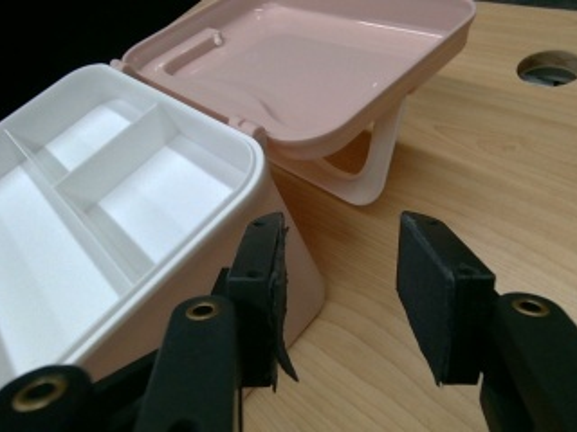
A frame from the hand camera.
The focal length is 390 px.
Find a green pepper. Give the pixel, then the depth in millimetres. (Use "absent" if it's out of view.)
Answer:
absent
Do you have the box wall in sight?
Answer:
yes
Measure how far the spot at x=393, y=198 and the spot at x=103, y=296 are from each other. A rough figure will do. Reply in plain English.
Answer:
About 206 mm.
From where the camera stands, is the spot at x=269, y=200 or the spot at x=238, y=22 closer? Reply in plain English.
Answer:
The spot at x=269, y=200, it seems.
